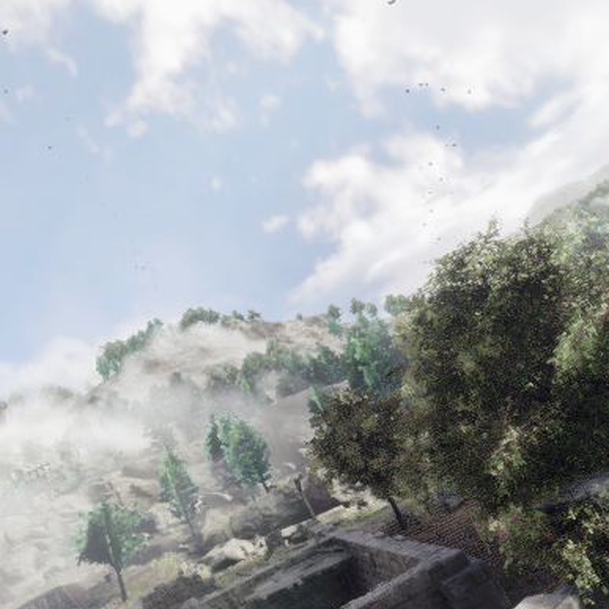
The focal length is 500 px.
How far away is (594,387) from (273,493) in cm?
4423

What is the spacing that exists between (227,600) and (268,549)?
21.0 meters

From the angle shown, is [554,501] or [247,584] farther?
[247,584]

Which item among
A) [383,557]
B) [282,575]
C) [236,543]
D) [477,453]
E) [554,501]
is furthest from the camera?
[236,543]

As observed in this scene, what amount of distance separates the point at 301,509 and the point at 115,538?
17.1m

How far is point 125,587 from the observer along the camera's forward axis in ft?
151

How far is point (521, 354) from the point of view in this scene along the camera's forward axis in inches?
446

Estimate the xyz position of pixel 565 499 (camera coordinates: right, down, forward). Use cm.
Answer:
(382, 301, 820)

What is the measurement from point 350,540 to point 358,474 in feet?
21.9

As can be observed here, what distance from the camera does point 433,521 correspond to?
26.6 m

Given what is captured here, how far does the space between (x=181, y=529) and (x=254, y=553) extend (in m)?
24.2

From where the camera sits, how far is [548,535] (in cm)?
765

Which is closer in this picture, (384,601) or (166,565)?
(384,601)

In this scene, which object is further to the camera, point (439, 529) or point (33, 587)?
point (33, 587)

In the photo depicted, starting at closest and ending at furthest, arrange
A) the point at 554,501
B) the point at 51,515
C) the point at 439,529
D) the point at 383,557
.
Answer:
the point at 554,501 → the point at 383,557 → the point at 439,529 → the point at 51,515

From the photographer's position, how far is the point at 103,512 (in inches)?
1778

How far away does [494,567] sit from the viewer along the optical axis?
19.5 meters

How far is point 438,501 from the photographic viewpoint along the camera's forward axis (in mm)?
30214

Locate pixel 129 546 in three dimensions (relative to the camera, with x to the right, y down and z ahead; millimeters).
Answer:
(-16772, 23274, 44731)

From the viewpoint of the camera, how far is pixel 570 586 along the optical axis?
24.9ft

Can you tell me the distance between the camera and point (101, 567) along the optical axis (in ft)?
187

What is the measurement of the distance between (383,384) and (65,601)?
40534mm

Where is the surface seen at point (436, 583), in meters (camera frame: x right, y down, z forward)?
(2.99, 6.70, 12.32)
